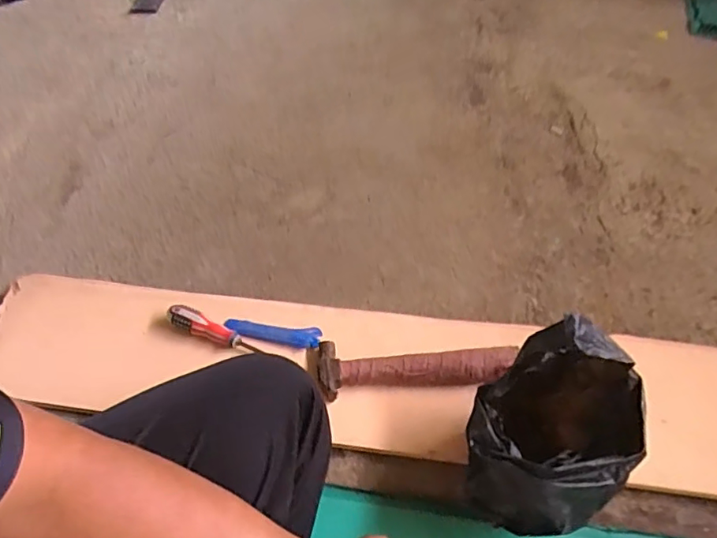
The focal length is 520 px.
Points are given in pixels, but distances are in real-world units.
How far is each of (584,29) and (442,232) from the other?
0.730 m

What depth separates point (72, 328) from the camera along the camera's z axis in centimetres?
71.6

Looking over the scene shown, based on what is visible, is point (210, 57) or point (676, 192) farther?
point (210, 57)

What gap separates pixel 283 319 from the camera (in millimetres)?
732

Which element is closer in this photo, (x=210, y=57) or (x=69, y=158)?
(x=69, y=158)

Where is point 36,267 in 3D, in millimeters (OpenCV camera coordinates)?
(-490, -2, 773)

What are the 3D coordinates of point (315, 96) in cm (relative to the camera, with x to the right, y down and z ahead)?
(-8.2, -32.9, 100.0)

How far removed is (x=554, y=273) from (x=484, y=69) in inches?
19.82

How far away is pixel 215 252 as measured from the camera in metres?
0.776

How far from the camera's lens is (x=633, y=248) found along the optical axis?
0.824 m

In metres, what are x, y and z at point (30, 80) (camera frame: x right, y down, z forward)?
(-0.695, -0.400, 1.077)

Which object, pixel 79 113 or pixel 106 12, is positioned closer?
pixel 79 113

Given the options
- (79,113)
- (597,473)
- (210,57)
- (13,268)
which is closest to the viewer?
(597,473)

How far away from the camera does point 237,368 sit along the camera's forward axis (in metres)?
0.522

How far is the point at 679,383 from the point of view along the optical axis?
2.169 ft

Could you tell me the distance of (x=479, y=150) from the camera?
0.926 m

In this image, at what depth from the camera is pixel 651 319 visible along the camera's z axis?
0.760 metres

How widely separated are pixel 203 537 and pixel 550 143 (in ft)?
2.807

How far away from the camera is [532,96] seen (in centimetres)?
105.4

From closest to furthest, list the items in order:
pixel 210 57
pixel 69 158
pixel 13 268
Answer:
pixel 13 268, pixel 69 158, pixel 210 57

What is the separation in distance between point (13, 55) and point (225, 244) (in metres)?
0.781

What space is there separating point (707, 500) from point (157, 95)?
109.1 cm

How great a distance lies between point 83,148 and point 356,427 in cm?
68.8
